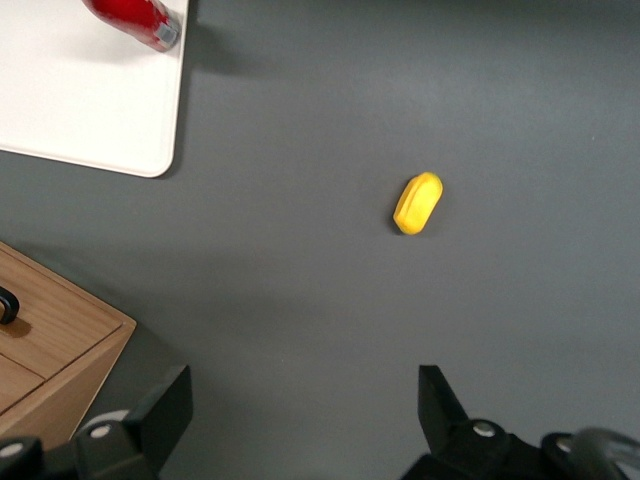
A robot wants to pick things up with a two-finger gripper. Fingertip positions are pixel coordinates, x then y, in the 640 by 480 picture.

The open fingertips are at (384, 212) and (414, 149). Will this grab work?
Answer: No

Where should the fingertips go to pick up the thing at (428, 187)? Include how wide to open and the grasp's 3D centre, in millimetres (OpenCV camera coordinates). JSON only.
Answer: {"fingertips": [[390, 224], [440, 176]], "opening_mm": 89, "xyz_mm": [119, -52, 508]}

